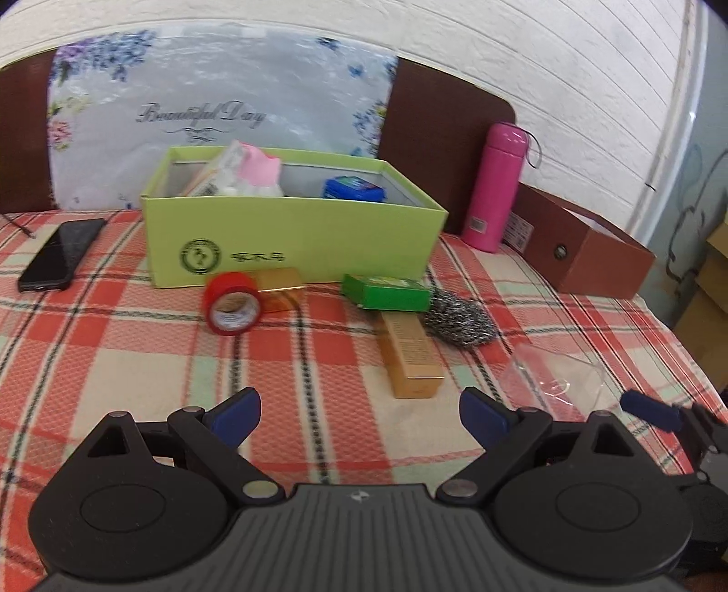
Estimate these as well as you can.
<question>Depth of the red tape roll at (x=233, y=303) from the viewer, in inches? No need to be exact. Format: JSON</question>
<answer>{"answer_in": 9}</answer>
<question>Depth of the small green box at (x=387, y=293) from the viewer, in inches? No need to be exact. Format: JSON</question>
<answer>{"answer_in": 11}</answer>
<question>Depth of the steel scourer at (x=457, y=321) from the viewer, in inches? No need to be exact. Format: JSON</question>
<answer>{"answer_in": 11}</answer>
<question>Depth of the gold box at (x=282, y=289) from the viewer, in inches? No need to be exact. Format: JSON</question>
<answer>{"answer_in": 11}</answer>
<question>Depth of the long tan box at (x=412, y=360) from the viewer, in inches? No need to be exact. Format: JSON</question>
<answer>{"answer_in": 9}</answer>
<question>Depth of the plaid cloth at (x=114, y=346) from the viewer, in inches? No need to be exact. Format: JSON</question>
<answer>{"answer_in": 8}</answer>
